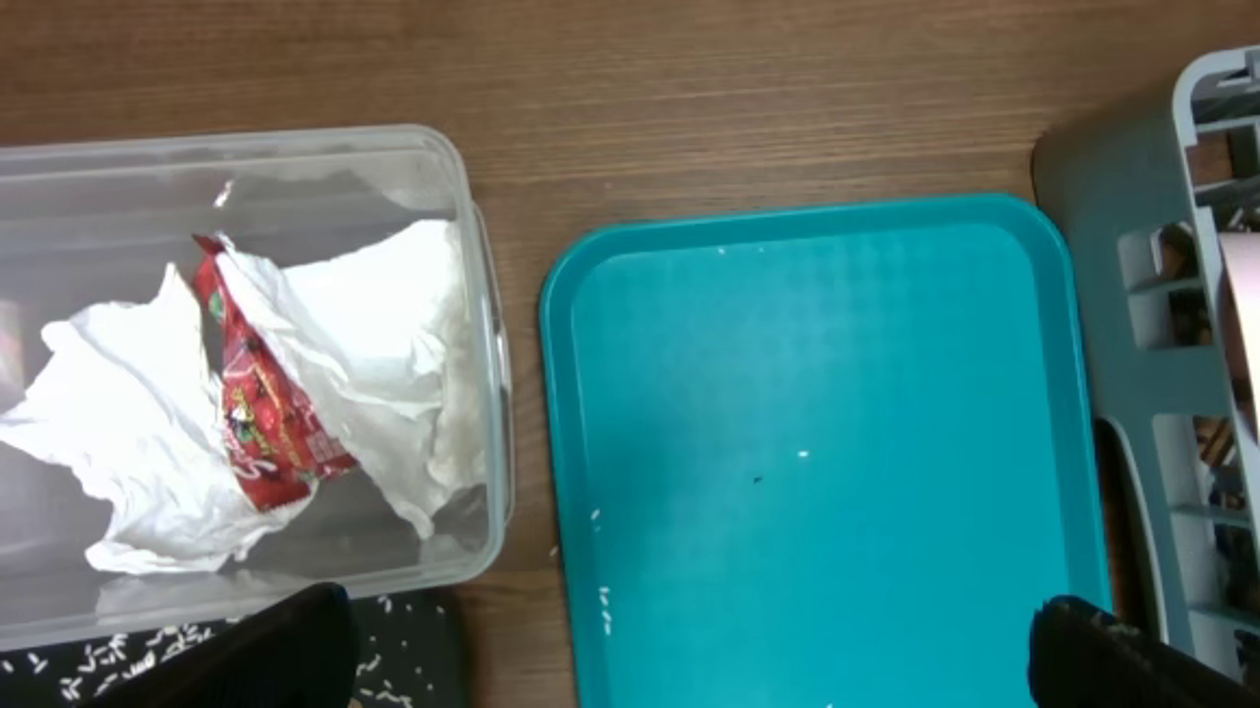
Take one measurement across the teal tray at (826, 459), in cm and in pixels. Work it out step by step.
Physical size ≈ 30.5 cm
Edge pixels: (559, 517), (1093, 470)
Size in the image = √((1093 − 559)² + (517 − 470)²) = 536 px
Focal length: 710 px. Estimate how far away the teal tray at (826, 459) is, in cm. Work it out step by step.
Distance from the camera = focal length × physical size ÷ size in the image = 710 × 30.5 ÷ 536 = 40.4 cm
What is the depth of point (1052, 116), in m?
0.425
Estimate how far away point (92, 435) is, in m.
0.330
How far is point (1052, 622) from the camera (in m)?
0.091
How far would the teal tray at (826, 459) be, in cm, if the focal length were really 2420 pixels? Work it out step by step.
Distance from the camera = focal length × physical size ÷ size in the image = 2420 × 30.5 ÷ 536 = 137.7 cm
